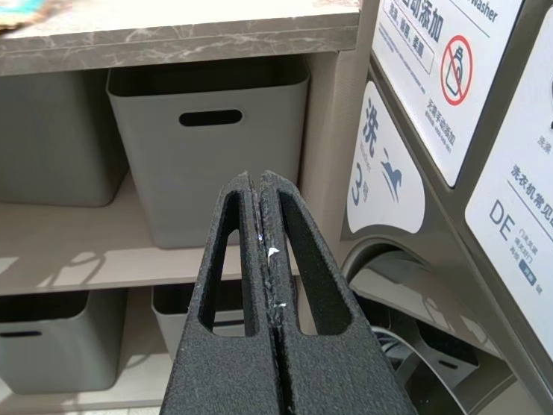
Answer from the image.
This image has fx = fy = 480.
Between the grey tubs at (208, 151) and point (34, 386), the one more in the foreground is the grey tubs at (208, 151).
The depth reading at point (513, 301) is 0.219 m.
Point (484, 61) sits 0.220 m from the camera.
